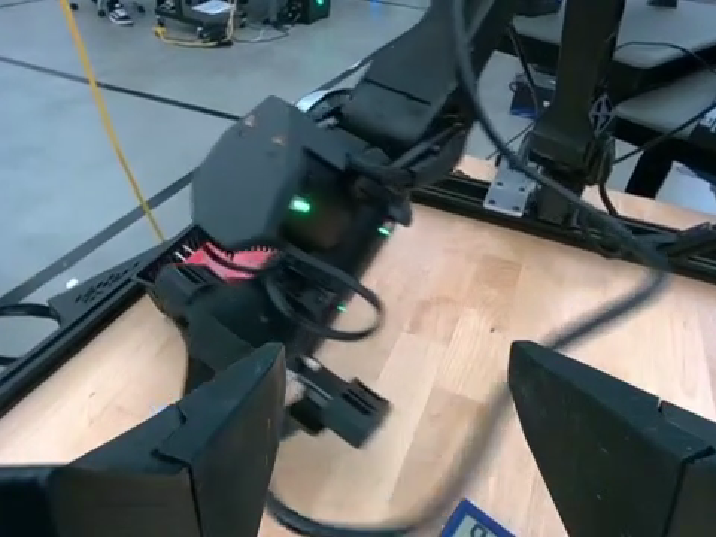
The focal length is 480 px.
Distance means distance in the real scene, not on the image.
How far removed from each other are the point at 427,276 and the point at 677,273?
301 millimetres

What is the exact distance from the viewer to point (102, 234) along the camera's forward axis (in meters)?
1.964

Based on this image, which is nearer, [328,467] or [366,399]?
[366,399]

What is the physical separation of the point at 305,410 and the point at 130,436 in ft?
0.852

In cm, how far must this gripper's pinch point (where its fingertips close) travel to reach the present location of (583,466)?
4.4

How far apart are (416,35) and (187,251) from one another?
0.996 ft

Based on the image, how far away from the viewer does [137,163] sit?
2.461m

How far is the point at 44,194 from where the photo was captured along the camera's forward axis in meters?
2.180

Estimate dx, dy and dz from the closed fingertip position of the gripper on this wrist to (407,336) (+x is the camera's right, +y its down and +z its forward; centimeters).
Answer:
(4.0, 4.5, 35.8)

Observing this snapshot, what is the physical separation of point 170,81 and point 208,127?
83.5cm

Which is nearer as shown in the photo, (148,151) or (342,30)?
(148,151)

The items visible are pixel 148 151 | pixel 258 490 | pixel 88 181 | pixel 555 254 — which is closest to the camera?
pixel 258 490

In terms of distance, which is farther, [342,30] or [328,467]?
[342,30]

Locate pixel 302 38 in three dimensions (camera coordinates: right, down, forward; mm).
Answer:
(-505, -2074, 4348)

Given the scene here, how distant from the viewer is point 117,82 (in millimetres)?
3291

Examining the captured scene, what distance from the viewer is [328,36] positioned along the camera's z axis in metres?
4.439

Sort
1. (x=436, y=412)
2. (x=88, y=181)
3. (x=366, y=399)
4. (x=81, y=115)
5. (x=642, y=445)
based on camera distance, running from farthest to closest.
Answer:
(x=81, y=115)
(x=88, y=181)
(x=436, y=412)
(x=366, y=399)
(x=642, y=445)

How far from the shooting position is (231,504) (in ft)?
0.239

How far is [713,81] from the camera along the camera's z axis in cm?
90.3

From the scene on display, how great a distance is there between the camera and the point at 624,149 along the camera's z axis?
2.703 ft

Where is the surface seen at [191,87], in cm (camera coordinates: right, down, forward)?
(-114.8, -124.9, 331.3)

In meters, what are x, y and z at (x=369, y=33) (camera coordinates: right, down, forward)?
(0.105, -2.234, 4.607)

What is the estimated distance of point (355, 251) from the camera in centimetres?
29.3

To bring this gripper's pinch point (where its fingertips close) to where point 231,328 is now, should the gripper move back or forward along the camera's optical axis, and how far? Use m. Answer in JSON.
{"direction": "forward", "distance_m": 0.182}

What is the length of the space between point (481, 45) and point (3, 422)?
44.0 centimetres

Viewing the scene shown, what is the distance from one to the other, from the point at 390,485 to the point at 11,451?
0.281 m

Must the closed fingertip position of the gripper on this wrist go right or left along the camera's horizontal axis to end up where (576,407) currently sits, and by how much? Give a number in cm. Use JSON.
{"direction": "right", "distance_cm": 2.8}
